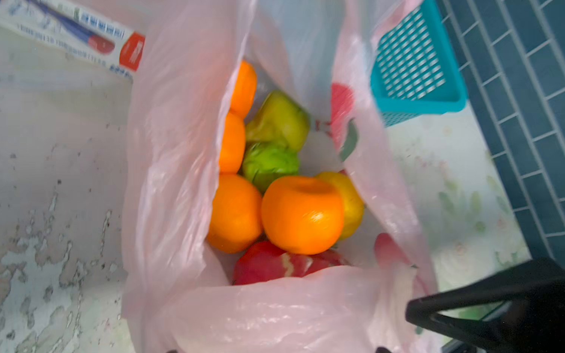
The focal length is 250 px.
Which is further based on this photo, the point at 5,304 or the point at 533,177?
the point at 533,177

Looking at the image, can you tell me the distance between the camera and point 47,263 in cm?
20.8

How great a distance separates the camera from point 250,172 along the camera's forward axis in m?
0.259

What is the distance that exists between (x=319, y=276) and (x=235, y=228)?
0.087m

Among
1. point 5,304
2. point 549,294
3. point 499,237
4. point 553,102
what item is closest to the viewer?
point 549,294

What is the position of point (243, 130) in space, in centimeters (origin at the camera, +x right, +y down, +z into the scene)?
(-4.1, -4.1, 26.5)

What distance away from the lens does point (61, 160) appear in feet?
0.791

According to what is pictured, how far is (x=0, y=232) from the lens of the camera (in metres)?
0.203

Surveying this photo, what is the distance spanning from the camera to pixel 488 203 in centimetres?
51.9

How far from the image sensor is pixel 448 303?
0.458 ft

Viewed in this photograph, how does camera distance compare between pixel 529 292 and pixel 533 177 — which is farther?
pixel 533 177

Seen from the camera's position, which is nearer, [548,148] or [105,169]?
[105,169]

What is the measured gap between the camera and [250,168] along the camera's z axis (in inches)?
10.20

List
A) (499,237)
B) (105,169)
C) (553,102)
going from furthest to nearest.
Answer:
(553,102)
(499,237)
(105,169)

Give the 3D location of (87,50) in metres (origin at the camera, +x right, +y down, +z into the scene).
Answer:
(-0.201, -0.119, 0.275)

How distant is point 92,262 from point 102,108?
15.0cm

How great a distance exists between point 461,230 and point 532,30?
0.412 metres

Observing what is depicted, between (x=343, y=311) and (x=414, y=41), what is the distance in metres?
0.422

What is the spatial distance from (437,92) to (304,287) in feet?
1.218

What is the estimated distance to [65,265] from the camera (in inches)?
8.36

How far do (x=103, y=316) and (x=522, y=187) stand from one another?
0.798 m

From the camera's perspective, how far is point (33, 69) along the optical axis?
10.29 inches

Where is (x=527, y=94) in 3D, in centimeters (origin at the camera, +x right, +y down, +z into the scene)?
(51.0, -15.5, 57.3)
